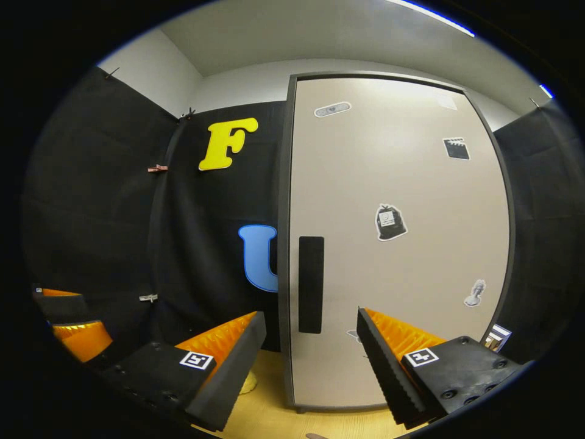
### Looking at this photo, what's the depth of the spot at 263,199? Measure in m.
Estimated at 0.739 m.

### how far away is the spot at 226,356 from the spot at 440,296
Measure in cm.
Around 25.1 cm.

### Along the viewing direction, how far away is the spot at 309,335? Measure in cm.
Roughly 21.7 cm.

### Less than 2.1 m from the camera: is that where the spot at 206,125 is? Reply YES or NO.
YES.

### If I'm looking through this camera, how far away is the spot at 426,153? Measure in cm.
Around 20.7 cm.

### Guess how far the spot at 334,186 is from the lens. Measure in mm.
241 mm from the camera.

